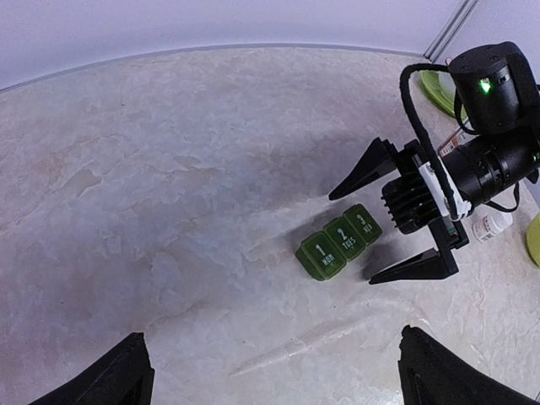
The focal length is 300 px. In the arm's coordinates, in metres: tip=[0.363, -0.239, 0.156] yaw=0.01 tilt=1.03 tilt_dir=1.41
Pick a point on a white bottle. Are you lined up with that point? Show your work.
White bottle: pixel (495, 223)
Going straight down, the gripper lands at: (225, 359)
Gap right in the picture ~ 0.348 m
Gap up in the picture ~ 0.137 m
Picture right, in the arm's axes = (cos(yaw), sin(yaw)) = (cos(0.01), sin(0.01)) = (1.000, 0.010)
Picture up, in the arm's axes = (-sin(yaw), cos(yaw)) = (-0.010, 1.000)
Move = gap right * picture right + gap up * picture up = 0.348 * (1.000, 0.010) + 0.137 * (-0.010, 1.000) = (0.347, 0.140) m
Goal = tip + move = (0.363, -0.239) + (0.347, 0.140) = (0.710, -0.099) m
Distance to move = sqrt(0.347**2 + 0.140**2) = 0.374 m
Lined up (within 0.02 m)? 0.374 >= 0.02, so no
